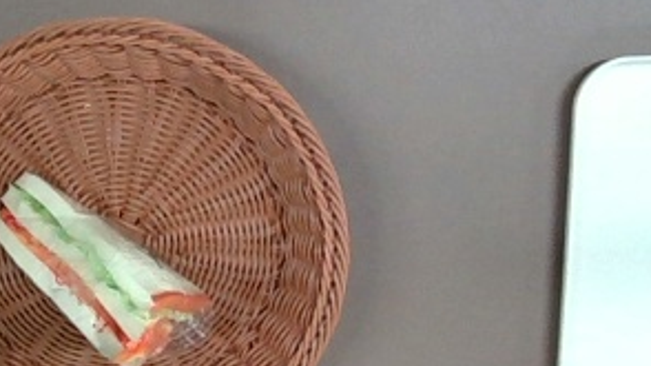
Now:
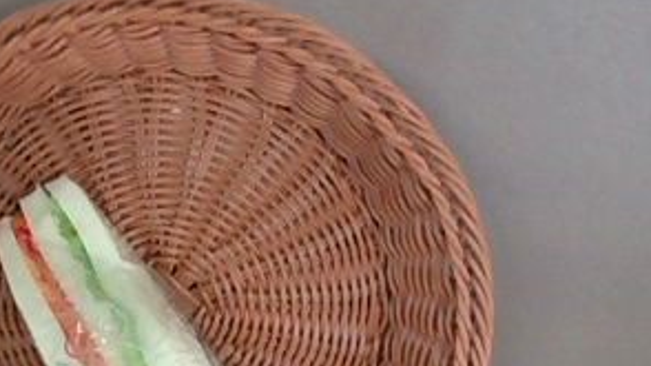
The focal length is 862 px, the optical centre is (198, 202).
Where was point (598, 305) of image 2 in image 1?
[426, 149]
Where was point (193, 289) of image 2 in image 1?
[138, 223]
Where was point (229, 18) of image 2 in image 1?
[97, 33]
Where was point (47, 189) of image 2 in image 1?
[17, 184]
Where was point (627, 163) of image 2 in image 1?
[410, 44]
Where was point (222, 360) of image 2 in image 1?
[174, 267]
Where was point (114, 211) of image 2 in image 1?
[67, 186]
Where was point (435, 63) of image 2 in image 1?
[255, 17]
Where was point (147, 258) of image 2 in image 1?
[99, 211]
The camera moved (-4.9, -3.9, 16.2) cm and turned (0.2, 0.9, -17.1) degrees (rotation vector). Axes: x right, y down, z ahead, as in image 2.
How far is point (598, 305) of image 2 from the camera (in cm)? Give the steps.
Same point in image 1: (426, 149)
Lens distortion: small
With the camera's turn undone = (426, 149) rotated by (-0.2, -0.9, 17.1) degrees = (417, 219)
Disparity in x = 417 - 598 = -181 px
Pixels from centre = 417 - 198 = 219 px
Depth = (focal length × move right - pixels from centre × move ahead) / disparity = (862 × (-4.9) - 219 × 16.2) / (-181) = (-4223.8 - 3547.8) / (-181) = -7771.6 / (-181) = 42.9 cm
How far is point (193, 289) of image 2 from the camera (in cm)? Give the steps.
Same point in image 1: (138, 223)
Lens distortion: small
With the camera's turn undone = (138, 223) rotated by (-0.2, -0.9, 17.1) degrees = (121, 205)
Disparity in y = 205 - 289 = -84 px
Pixels from centre = 205 - 202 = 3 px
Depth = (focal length × move down - pixels from centre × move ahead) / disparity = (862 × (-3.9) - 3 × 16.2) / (-84) = (-3361.8 - 48.6) / (-84) = -3410.4 / (-84) = 40.6 cm
